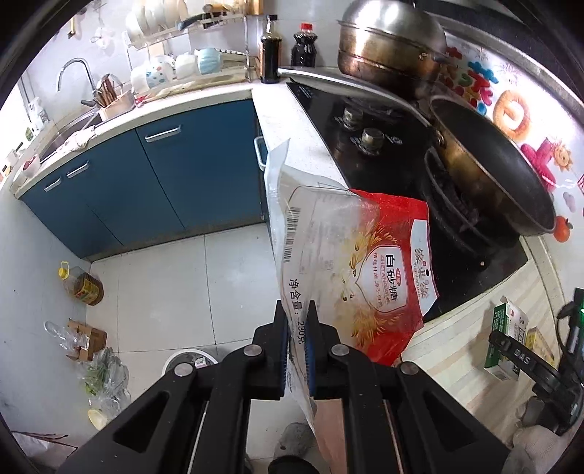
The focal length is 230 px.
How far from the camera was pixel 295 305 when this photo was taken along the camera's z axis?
4.67 inches

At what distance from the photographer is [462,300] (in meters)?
0.241

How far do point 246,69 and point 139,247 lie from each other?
108.0cm

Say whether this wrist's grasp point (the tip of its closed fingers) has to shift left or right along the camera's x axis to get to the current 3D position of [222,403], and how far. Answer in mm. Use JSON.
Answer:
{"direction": "left", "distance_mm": 20}

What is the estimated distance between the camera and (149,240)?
1.046 m

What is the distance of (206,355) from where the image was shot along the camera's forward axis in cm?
64.8

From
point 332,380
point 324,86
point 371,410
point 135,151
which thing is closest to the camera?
point 371,410

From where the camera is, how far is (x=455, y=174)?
230 mm

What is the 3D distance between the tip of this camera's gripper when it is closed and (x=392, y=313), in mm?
103

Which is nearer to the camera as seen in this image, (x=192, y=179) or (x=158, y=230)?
(x=192, y=179)

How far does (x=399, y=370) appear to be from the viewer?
0.211 ft

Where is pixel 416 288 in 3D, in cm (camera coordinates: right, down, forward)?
(12.1, 4.1, 19.3)

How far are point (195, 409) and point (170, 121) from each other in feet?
2.503

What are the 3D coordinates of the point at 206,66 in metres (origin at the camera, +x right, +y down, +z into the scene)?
(-0.265, -0.551, 0.474)

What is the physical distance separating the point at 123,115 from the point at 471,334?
1067mm

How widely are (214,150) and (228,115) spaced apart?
14.8 cm

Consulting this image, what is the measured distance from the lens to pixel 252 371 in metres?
0.070

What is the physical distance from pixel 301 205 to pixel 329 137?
1.097ft

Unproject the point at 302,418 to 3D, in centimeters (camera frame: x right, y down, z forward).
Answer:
(4.0, 73.4, 74.6)

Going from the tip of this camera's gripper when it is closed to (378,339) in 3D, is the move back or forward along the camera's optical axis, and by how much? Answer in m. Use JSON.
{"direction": "forward", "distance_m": 0.036}

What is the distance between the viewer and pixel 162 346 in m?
0.863

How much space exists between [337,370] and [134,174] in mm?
921

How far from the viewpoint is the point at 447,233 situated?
0.963 feet

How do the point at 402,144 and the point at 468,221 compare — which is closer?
the point at 468,221

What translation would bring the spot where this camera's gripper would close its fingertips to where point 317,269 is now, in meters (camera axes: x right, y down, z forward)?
(0.015, -0.021, 0.004)

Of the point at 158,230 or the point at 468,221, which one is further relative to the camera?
the point at 158,230

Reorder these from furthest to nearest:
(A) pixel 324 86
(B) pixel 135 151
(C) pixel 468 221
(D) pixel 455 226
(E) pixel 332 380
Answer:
(B) pixel 135 151, (D) pixel 455 226, (C) pixel 468 221, (A) pixel 324 86, (E) pixel 332 380
